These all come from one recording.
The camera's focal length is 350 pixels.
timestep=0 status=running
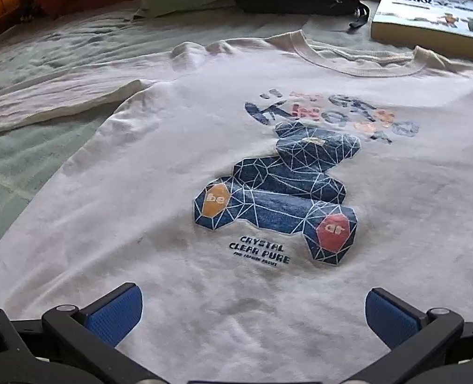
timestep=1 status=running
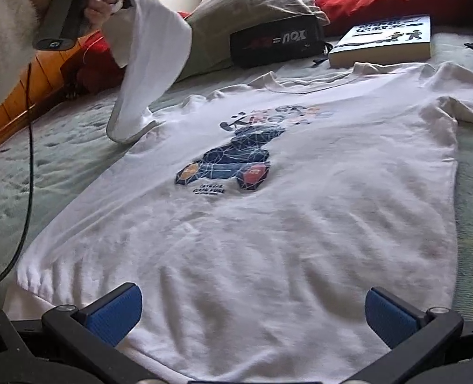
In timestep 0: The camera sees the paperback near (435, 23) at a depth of 15.8 inches.
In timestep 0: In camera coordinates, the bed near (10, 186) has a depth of 11.5 inches.
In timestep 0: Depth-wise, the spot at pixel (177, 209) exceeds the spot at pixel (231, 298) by 1.8 inches.
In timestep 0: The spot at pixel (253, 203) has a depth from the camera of 9.0 inches.
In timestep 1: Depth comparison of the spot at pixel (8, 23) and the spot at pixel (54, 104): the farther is the spot at pixel (54, 104).
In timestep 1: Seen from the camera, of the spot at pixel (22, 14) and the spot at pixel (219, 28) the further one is the spot at pixel (219, 28).
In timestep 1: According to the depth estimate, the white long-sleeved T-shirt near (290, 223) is 10.0 inches from the camera.
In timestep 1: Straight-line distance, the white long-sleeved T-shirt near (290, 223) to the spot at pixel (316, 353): 4.2 inches.
